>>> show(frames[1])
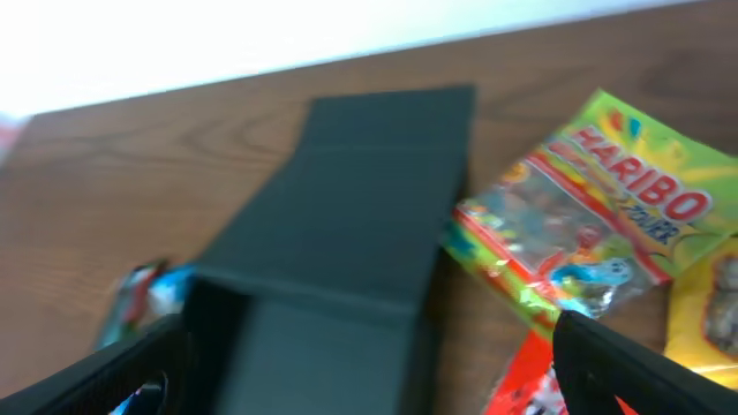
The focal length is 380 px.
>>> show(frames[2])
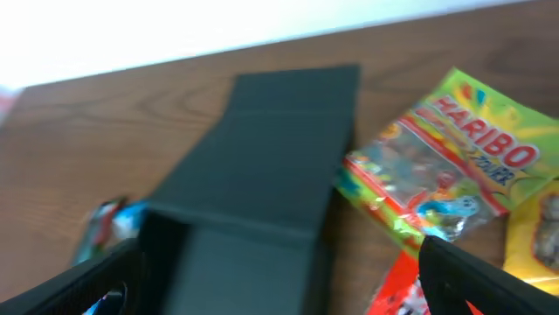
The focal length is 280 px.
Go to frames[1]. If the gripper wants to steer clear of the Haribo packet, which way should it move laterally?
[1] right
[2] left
2
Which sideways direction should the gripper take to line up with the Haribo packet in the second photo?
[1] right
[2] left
1
